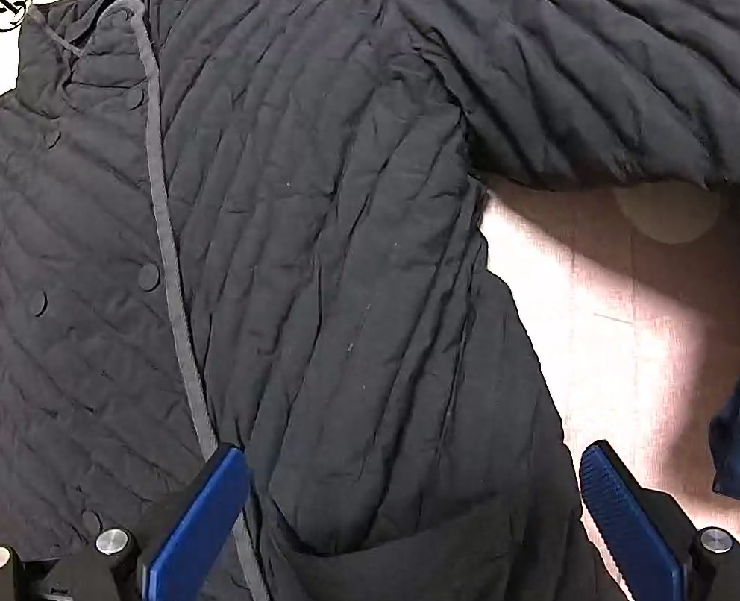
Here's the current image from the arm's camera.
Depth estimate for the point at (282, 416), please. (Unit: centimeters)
19.5
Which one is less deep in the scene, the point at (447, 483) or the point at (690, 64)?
point at (690, 64)
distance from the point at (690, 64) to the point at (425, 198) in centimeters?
12.7
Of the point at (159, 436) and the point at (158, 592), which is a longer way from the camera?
point at (159, 436)
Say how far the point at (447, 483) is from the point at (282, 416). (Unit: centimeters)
7.7
